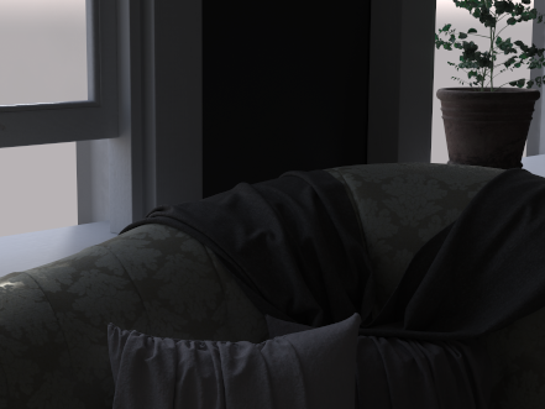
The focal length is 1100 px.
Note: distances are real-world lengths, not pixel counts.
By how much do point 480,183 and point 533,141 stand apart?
2800 mm

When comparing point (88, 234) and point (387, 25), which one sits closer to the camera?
point (88, 234)

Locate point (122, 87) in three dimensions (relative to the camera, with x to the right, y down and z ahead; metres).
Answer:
(-0.40, -0.32, 2.95)

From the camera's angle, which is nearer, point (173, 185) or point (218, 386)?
point (218, 386)

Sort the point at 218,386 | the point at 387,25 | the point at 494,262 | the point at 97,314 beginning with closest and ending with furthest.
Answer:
the point at 218,386 < the point at 97,314 < the point at 494,262 < the point at 387,25

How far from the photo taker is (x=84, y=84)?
2.92 meters

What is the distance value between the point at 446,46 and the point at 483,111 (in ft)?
1.14

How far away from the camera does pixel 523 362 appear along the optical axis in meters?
2.54

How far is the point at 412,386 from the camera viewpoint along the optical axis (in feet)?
7.83

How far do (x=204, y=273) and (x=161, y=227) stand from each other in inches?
6.6

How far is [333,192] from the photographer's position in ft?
8.74

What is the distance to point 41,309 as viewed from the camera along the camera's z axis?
2196mm

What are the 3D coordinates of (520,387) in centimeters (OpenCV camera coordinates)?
(57, 42, 254)

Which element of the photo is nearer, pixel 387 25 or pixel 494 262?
pixel 494 262

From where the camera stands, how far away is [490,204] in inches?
103

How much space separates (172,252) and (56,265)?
0.26 meters

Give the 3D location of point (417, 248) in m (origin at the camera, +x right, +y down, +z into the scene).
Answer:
(0.34, 0.11, 2.60)

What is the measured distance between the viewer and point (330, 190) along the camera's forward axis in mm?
2664

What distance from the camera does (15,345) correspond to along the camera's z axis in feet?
6.90

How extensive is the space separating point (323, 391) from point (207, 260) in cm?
46

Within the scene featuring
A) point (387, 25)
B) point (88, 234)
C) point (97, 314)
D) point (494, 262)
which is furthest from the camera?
point (387, 25)

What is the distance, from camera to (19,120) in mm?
2744

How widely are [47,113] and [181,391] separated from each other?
1019 mm
